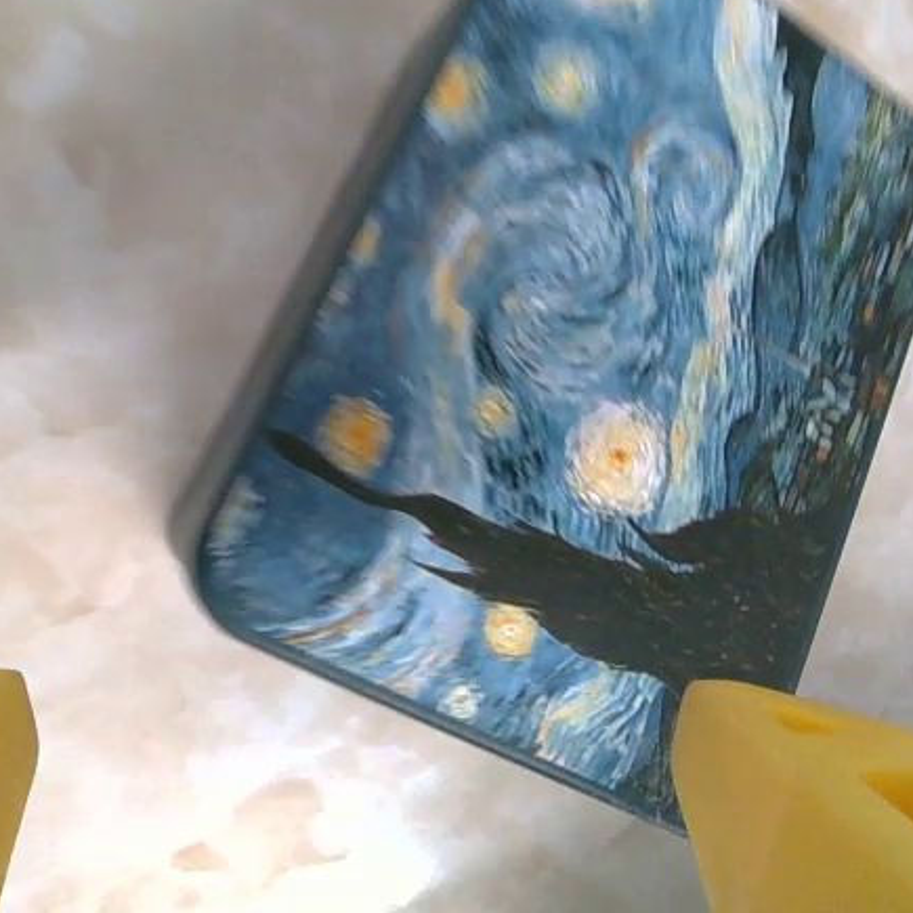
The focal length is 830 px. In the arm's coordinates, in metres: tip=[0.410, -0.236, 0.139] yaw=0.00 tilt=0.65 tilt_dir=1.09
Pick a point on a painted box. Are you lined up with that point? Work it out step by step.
Painted box: at (595, 368)
Going straight down, the gripper lands at: (260, 648)
Offset right in the picture ≈ 0.065 m
Offset up in the picture ≈ 0.051 m
Picture right, in the arm's axes = (cos(yaw), sin(yaw)) = (cos(0.00), sin(0.00)) = (1.000, 0.000)
Picture up, in the arm's axes = (-sin(yaw), cos(yaw)) = (0.000, 1.000)
Move = offset right × picture right + offset up × picture up = 0.065 × (1.000, 0.000) + 0.051 × (0.000, 1.000) = (0.065, 0.051) m
Goal = tip + move = (0.410, -0.236) + (0.065, 0.051) = (0.475, -0.185) m
Length of the move = √(0.065² + 0.051²) = 0.083 m
Lined up (within 0.02 m)? 0.083 ≥ 0.02, so no
